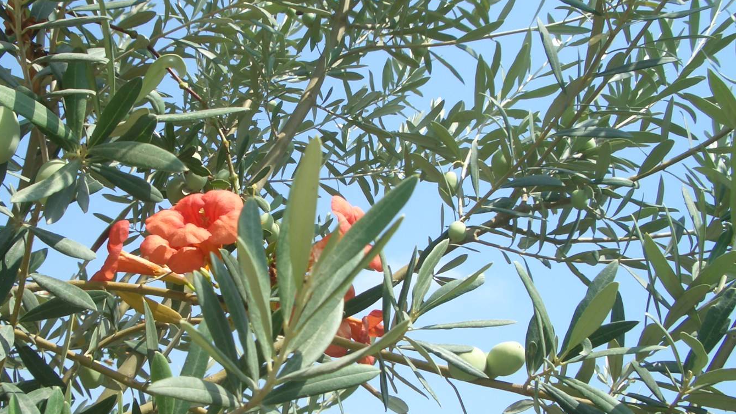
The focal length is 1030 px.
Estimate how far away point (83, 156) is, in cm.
45.6
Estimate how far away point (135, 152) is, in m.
0.446
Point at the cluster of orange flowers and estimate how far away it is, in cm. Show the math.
Pixel: (210, 235)
Opposite edges: (112, 224), (379, 312)
Size in the image = √((379 − 112)² + (312 − 224)²) = 281 px
Physical size ≈ 13.5 cm
Depth = focal length × physical size / size in the image = 1030 × 13.5 / 281 = 49.5 cm
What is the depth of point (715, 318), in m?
0.470
